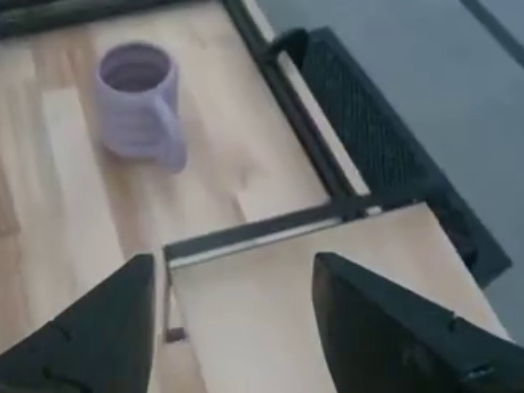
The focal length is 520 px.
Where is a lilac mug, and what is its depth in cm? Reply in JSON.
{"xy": [138, 69], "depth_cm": 54.1}
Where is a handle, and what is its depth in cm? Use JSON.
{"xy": [173, 145], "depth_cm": 49.5}
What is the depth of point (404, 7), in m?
2.111
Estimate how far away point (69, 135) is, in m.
0.598
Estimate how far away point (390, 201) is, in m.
0.394
